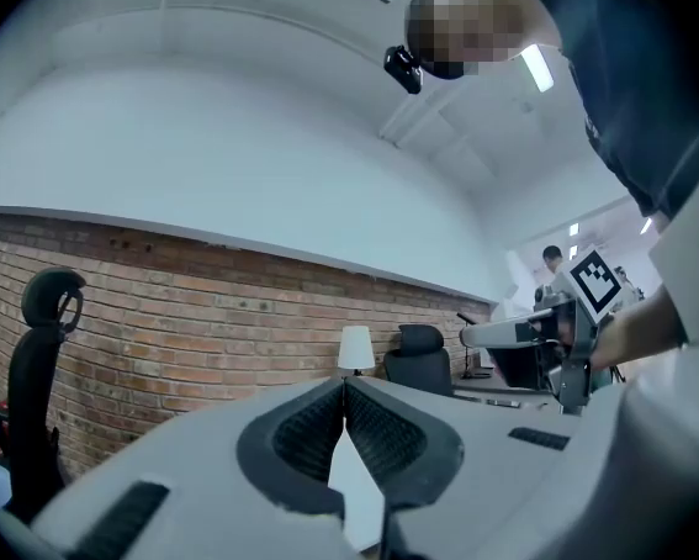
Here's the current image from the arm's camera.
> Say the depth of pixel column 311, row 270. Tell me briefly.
0.911 m from the camera.
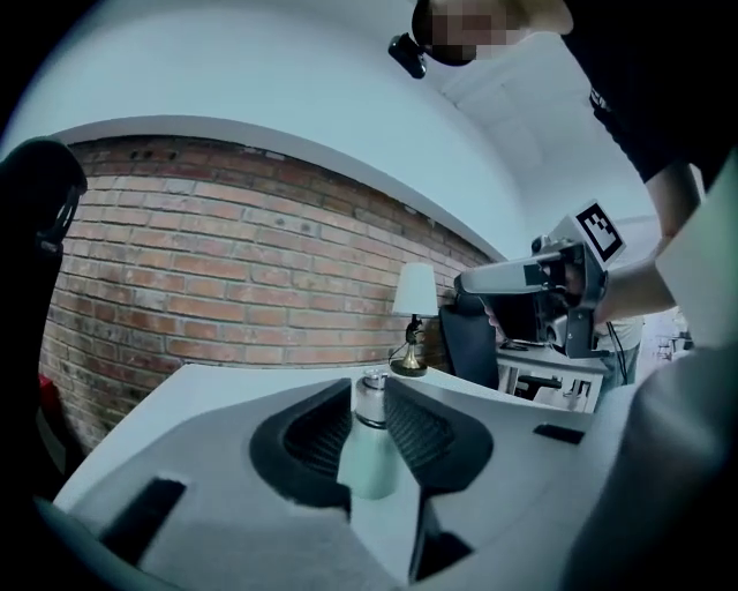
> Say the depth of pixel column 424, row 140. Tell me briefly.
0.664 m from the camera.
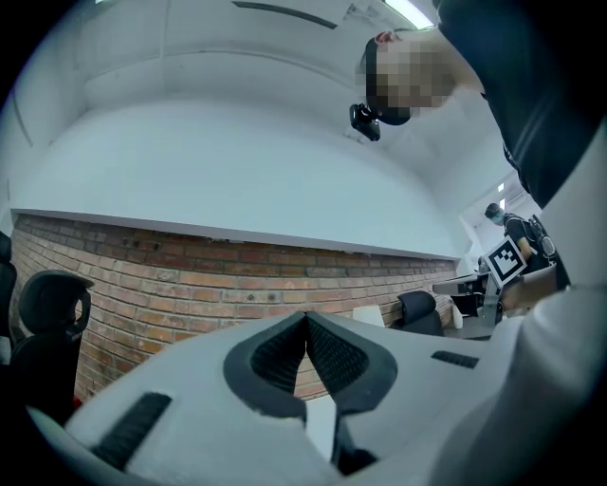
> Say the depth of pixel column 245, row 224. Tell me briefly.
0.518 m from the camera.
